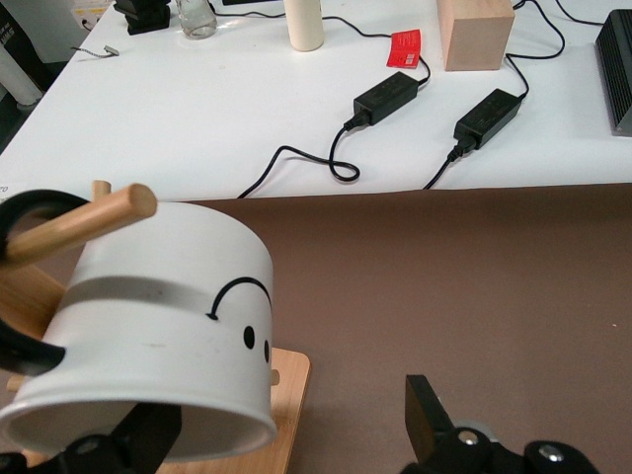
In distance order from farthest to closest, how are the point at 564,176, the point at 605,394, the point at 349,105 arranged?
1. the point at 349,105
2. the point at 564,176
3. the point at 605,394

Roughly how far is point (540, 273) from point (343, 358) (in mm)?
246

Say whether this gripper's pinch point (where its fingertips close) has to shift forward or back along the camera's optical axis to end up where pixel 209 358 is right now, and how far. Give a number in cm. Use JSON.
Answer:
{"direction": "back", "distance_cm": 3.6}

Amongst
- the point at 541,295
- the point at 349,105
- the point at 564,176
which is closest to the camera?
the point at 541,295

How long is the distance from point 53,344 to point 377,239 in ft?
1.282

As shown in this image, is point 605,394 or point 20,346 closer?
point 20,346

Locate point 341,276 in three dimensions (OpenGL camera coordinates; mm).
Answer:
(26, -41, -455)

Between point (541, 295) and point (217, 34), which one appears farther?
point (217, 34)

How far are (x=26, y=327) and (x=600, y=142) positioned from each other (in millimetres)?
676

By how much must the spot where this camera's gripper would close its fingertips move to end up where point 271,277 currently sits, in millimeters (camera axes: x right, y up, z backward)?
(-13, 44, -23)

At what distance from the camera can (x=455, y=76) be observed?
2.155ft

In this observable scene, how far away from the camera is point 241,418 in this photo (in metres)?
0.165

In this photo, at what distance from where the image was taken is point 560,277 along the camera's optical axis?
0.427 meters

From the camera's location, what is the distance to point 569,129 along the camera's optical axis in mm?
565

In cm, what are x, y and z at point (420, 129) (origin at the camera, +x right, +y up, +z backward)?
(15.7, 17.3, -59.3)

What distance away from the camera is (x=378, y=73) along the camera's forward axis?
680 mm

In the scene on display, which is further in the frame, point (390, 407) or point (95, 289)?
point (390, 407)

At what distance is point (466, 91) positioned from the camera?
2.075 ft

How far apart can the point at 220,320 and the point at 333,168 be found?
0.445 metres

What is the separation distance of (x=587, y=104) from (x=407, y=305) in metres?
0.458

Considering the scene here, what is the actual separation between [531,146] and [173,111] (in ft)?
1.932

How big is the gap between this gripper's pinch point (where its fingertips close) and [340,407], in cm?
23.5

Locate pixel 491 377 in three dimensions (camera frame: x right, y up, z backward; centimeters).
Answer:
(17.1, -13.5, -37.6)

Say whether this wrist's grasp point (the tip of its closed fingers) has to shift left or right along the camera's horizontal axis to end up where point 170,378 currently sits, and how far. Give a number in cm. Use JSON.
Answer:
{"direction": "left", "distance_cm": 3.6}

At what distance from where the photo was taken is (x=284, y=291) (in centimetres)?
45.1

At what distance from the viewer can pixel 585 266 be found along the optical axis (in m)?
0.433

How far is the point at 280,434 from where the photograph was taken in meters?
0.355
